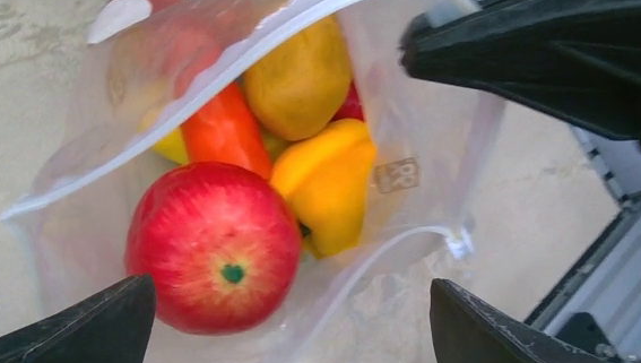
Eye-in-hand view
the fake food at (x=214, y=244)–the point at (x=611, y=71) distance = 14.4 cm
foreground pick, the point at (x=493, y=286) vs the fake food at (x=214, y=244) = the fake food at (x=214, y=244)
the point at (x=611, y=71) camera depth = 13.5 cm
the point at (x=396, y=184) camera depth = 23.6 cm
estimated depth of the point at (x=228, y=330) = 19.9 cm
camera-nearest of the point at (x=225, y=153) and the point at (x=544, y=148) = the point at (x=225, y=153)
straight-line distance the point at (x=544, y=148) to the point at (x=197, y=355) = 37.2 cm
distance the point at (x=225, y=153) to the point at (x=493, y=286) = 26.4 cm
